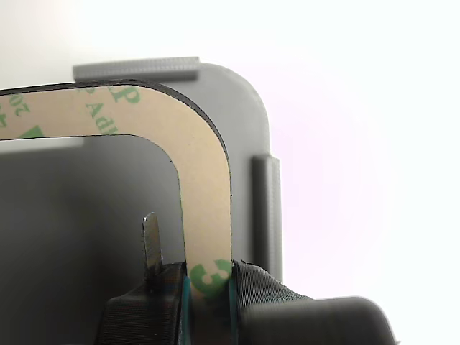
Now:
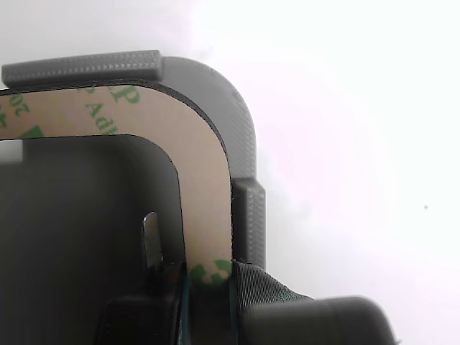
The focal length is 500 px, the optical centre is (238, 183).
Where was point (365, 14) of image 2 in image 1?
[353, 29]
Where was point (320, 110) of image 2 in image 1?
[318, 108]
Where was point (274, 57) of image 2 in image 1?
[280, 66]
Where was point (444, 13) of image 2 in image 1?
[419, 25]
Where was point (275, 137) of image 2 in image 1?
[282, 130]
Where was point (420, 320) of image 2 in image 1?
[409, 286]
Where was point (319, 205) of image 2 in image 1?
[319, 185]
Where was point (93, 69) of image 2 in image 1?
[148, 71]
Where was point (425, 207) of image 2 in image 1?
[408, 187]
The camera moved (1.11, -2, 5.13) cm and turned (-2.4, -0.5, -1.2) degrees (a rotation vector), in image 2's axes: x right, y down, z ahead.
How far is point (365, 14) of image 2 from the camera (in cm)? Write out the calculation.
Same point in image 1: (353, 29)
Lens distortion: too large to triangulate
Estimated depth ~ 22.3 cm
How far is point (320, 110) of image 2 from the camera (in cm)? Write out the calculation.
Same point in image 1: (318, 108)
Lens distortion: small
With the camera's turn undone = (318, 108) rotated by (2.4, 0.5, 1.2) degrees = (325, 88)
Disparity in y = 88 - 110 = -22 px
Pixels from centre = 88 - 183 = -95 px
Depth = (focal length * move down - pixels from centre * move ahead) / disparity = (500 * (-2) - (-95) * 5.13) / (-22) = (-1000 - (-487.35)) / (-22) = -512.65 / (-22) = 23.3 cm
